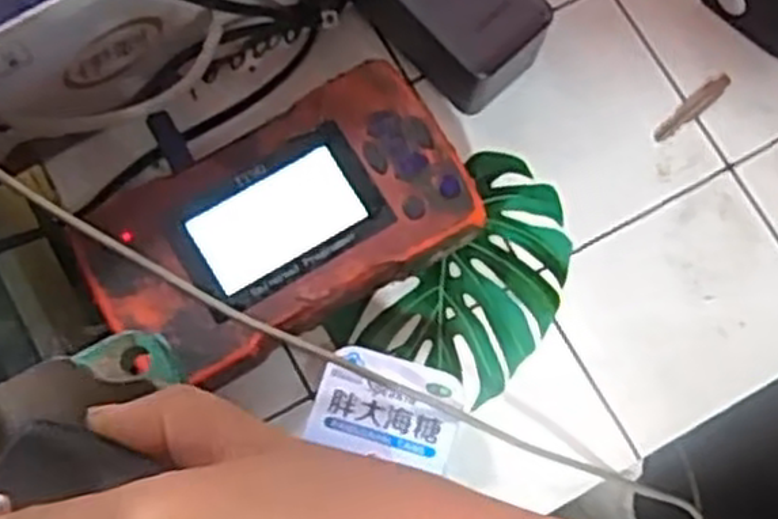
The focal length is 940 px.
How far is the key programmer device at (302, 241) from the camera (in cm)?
44.6
